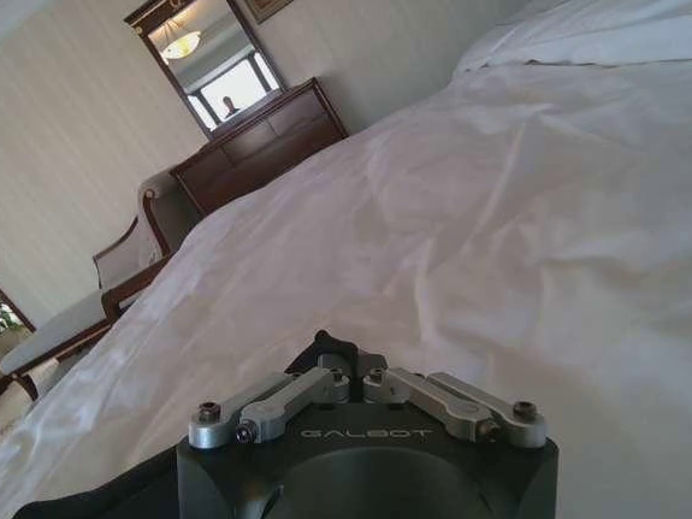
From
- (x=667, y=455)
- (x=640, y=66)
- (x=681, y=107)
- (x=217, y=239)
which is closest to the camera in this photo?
(x=667, y=455)

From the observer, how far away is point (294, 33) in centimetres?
325.7

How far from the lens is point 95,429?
0.511 m

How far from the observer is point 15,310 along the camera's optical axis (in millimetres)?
4013

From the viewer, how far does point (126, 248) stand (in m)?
3.682

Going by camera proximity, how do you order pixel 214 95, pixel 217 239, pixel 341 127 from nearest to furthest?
pixel 217 239 < pixel 341 127 < pixel 214 95

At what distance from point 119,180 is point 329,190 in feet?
10.631

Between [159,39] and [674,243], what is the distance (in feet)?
11.893

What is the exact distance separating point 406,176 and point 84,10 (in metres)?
3.513

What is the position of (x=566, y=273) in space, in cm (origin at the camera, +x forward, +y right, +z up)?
(31.8, 14.6, -1.0)

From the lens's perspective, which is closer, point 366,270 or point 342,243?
point 366,270

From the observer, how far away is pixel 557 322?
0.289m

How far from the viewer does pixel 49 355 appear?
336.9cm

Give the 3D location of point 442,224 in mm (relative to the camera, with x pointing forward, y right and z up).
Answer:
(528, 106, 39)

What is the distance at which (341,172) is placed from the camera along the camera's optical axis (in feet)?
3.357

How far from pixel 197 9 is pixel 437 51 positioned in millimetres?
1678

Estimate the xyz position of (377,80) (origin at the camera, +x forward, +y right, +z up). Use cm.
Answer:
(337.1, 22.2, 128.5)

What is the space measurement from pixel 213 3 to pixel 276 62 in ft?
1.832

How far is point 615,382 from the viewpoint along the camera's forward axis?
23.5 cm

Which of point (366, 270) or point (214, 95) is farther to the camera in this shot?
point (214, 95)

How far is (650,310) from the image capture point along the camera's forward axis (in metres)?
0.256

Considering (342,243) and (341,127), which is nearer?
(342,243)

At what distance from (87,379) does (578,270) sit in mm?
707
